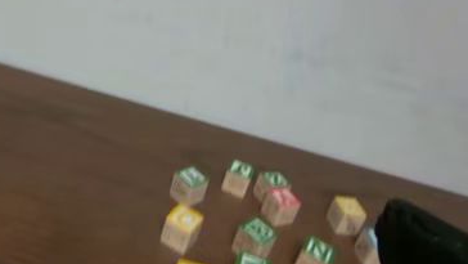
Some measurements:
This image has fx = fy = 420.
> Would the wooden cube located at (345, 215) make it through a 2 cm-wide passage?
Nope.
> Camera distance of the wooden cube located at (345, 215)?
It's roughly 48.5 cm from the lens.
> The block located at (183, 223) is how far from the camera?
Close to 41.3 cm.
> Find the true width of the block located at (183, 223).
Looks like 3.3 cm.
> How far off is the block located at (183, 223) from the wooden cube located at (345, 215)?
Roughly 20.5 cm in a straight line.
